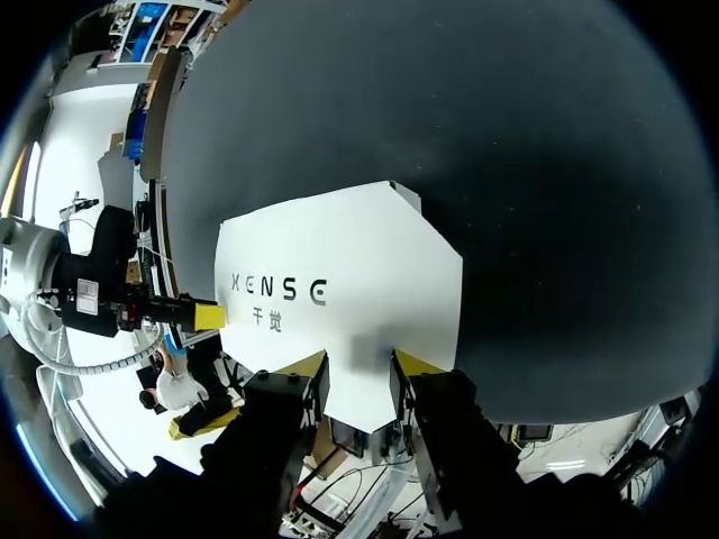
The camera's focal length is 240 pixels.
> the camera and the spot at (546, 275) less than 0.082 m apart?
no
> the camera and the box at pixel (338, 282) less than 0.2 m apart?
yes
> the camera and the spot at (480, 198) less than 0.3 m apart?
yes
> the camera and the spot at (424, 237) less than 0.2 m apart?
yes
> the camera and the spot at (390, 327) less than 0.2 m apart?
yes
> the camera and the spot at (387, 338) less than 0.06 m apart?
no
